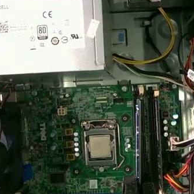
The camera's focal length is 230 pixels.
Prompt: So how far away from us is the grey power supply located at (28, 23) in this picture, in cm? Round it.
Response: Roughly 20 centimeters

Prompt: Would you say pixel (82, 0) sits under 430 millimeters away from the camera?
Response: Yes

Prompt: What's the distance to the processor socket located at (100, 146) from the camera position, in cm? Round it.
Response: Roughly 33 centimeters

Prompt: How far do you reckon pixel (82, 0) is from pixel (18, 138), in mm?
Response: Roughly 189 millimeters

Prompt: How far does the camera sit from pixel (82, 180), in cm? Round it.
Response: Roughly 34 centimeters

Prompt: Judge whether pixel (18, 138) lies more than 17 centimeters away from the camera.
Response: Yes

